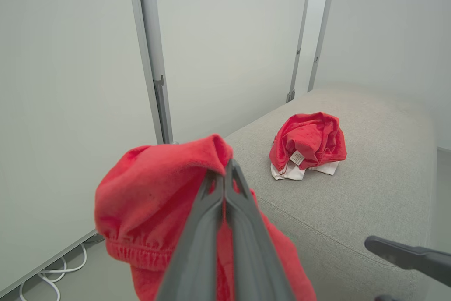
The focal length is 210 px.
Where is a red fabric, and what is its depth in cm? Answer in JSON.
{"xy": [309, 135], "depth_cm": 43.5}
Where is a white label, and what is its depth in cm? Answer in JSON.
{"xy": [296, 158], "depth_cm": 46.6}
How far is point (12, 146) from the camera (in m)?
0.452
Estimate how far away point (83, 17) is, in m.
0.480
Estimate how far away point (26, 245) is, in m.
0.537
